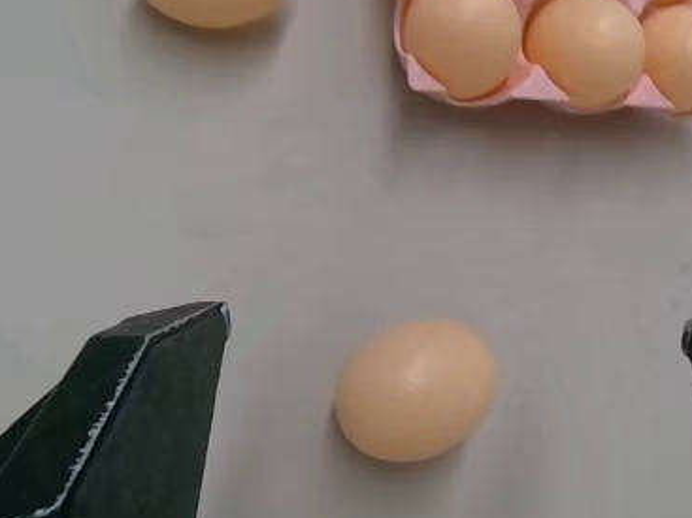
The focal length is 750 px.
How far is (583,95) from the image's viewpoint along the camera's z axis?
0.245 m

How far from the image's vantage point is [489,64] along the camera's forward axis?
231 millimetres

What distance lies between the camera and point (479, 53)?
229mm

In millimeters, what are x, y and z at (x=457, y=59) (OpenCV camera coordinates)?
(35, -62, 230)

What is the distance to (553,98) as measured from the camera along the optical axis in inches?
9.56

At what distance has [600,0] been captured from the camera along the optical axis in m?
0.250

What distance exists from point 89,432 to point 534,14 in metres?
0.234

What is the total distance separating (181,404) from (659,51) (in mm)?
232

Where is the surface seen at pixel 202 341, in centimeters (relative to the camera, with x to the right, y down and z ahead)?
(-1.7, 1.0, 9.3)

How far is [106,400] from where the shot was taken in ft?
0.222

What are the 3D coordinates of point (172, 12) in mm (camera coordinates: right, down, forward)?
(-51, -73, 228)

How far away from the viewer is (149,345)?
0.076m

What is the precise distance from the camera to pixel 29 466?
0.203ft

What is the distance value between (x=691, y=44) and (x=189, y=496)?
0.241m

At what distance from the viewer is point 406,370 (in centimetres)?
18.6
